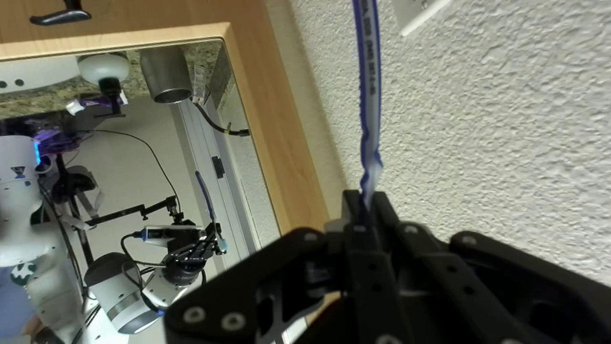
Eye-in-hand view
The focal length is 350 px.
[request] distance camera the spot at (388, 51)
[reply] 34.0 centimetres.
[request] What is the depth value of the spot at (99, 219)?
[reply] 159.5 centimetres.
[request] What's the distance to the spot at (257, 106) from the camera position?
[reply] 44.1 centimetres.
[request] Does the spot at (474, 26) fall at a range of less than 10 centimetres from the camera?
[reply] No.
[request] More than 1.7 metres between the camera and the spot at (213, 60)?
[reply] No.
